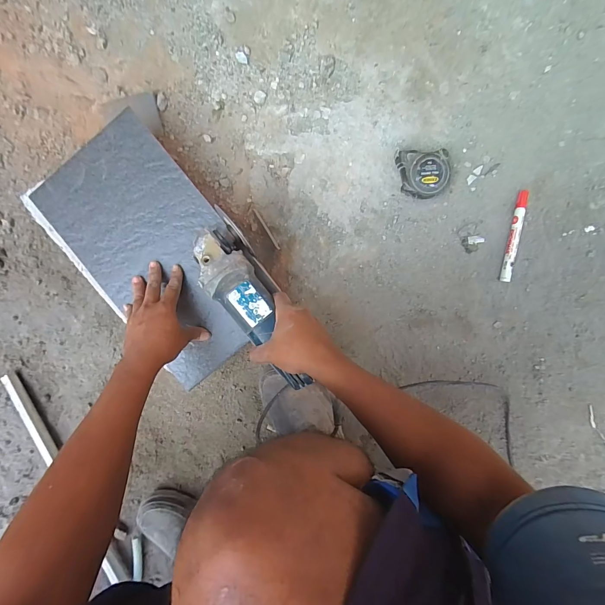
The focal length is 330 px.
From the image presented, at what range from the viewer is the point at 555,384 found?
57.2 cm

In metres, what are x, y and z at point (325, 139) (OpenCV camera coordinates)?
(0.038, -0.268, 0.540)

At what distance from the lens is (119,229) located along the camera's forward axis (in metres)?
0.517

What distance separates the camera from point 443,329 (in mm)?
579

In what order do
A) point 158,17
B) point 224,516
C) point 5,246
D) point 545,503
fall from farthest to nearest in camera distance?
point 5,246
point 158,17
point 545,503
point 224,516

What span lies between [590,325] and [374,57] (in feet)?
1.876

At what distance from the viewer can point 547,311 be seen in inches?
22.09

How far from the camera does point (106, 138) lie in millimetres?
514

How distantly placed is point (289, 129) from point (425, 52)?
0.243m

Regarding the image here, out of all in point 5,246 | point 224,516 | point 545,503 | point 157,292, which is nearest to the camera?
point 224,516

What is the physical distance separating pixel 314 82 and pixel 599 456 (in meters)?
0.805

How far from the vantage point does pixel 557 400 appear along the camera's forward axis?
573mm

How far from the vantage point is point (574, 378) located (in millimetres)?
567

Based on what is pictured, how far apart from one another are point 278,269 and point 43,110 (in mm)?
533

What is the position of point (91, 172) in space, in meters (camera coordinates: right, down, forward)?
(-0.332, -0.206, 0.517)

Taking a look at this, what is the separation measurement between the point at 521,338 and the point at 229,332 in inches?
19.68

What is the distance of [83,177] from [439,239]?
587 mm

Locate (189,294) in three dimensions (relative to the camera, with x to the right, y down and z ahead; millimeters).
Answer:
(-179, -13, 519)

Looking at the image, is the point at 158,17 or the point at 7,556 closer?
the point at 7,556

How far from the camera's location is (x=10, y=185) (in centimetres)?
63.2

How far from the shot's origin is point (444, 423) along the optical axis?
0.328 m

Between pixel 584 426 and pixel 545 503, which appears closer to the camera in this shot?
pixel 545 503

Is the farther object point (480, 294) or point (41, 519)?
point (480, 294)
